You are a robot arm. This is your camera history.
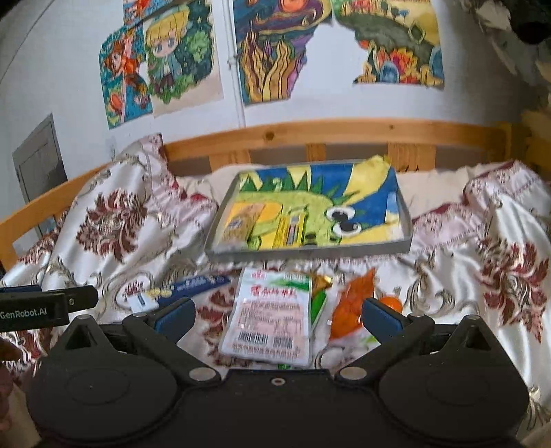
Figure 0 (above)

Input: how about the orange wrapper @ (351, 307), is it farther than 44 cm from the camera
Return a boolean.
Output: false
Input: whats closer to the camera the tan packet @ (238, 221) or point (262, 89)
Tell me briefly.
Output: The tan packet @ (238, 221), it seems.
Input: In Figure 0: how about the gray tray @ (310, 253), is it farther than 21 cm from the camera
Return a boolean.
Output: true
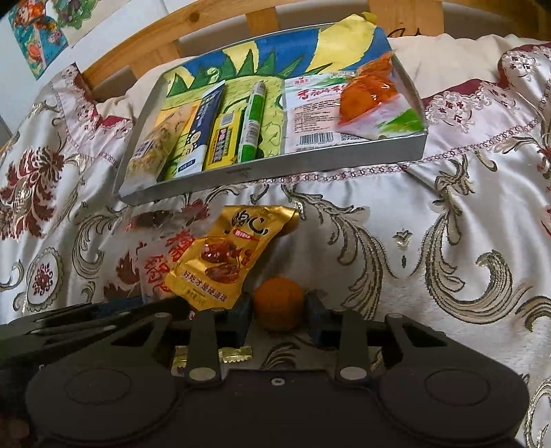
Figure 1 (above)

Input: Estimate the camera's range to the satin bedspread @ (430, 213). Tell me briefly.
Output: It's about 16.0 cm away.
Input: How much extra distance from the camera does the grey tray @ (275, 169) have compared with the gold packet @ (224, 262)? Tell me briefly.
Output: Something like 4.2 cm.
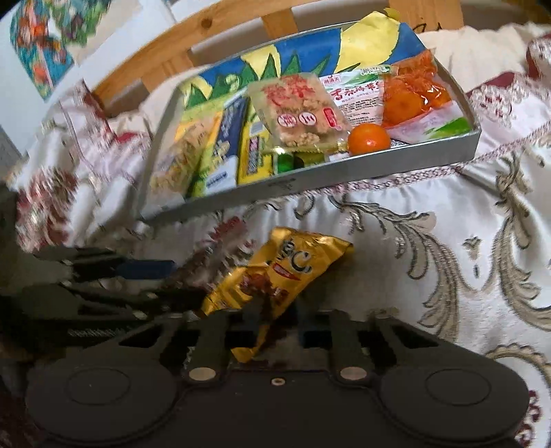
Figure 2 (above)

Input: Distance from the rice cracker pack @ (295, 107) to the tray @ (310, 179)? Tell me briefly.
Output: Around 6.9 cm, point to point.
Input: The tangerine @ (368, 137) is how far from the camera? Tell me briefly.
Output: The camera is 17.2 cm from the tangerine @ (368, 137).
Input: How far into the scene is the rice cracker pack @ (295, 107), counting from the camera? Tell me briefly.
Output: Depth: 20.5 cm.
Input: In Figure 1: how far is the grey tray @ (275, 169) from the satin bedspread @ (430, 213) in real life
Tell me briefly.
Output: approx 13.4 cm
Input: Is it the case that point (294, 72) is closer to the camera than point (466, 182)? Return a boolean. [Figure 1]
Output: false
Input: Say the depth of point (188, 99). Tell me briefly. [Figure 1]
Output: Maybe 33.5 cm.
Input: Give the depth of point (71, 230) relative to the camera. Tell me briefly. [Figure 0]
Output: Approximately 35.4 cm.
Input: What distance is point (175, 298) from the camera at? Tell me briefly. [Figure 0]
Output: Maybe 35.0 cm.
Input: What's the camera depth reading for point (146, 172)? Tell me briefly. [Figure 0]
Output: About 53.9 cm.
